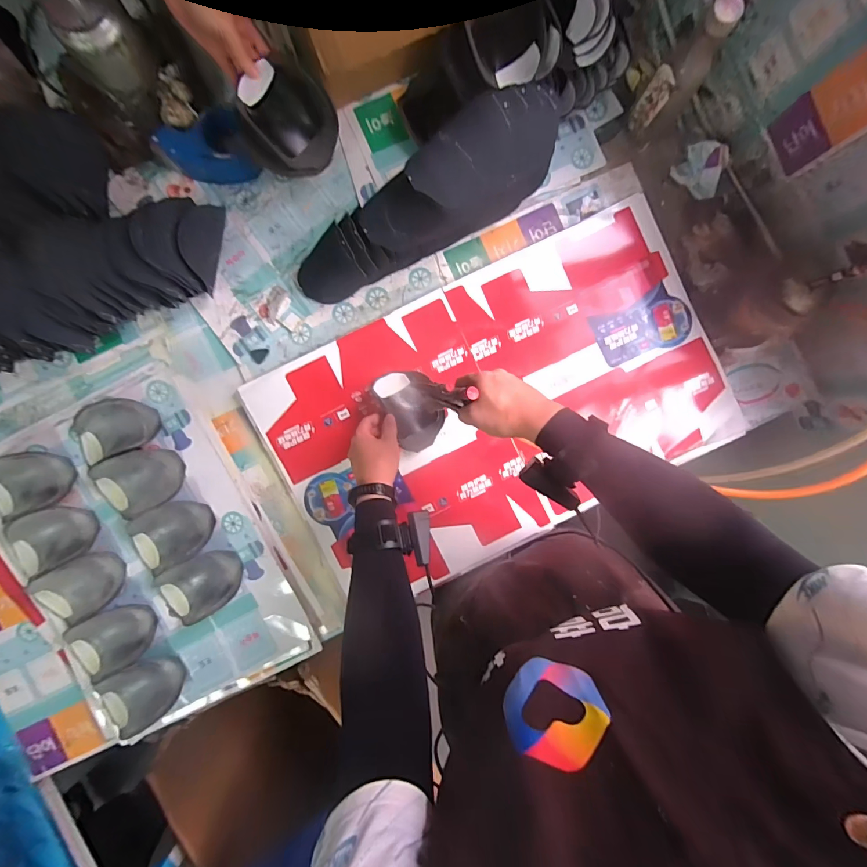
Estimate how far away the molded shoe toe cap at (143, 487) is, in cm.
66.2
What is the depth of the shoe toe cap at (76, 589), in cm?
65.1
